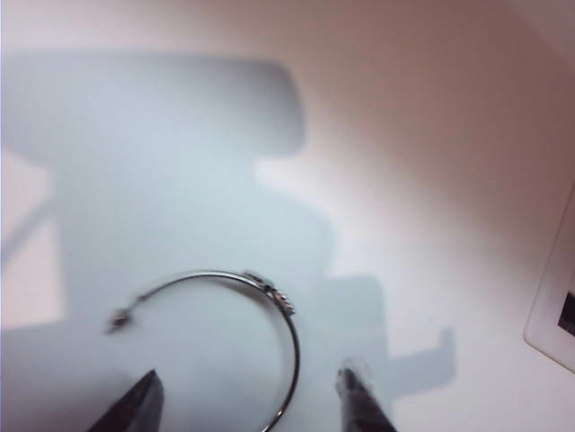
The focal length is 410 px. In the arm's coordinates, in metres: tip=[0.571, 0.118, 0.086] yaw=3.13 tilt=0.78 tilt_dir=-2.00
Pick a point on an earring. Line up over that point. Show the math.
Earring: at (281, 301)
Going straight down, the gripper lands at: (227, 351)
Offset right in the picture ≈ 0.016 m
Offset up in the picture ≈ 0.014 m
Picture right, in the arm's axes = (cos(yaw), sin(yaw)) = (cos(3.13), sin(3.13)) = (-1.000, 0.012)
Picture up, in the arm's axes = (-sin(yaw), cos(yaw)) = (-0.012, -1.000)
Move = offset right * picture right + offset up * picture up = 0.016 * (-1.000, 0.012) + 0.014 * (-0.012, -1.000) = (-0.016, -0.014) m
Goal = tip + move = (0.571, 0.118) + (-0.016, -0.014) = (0.555, 0.104) m
Length of the move = sqrt((-0.016)^2 + (-0.014)^2) = 0.021 m
Lined up before moving (within 0.02 m)? 0.021 >= 0.02, so no
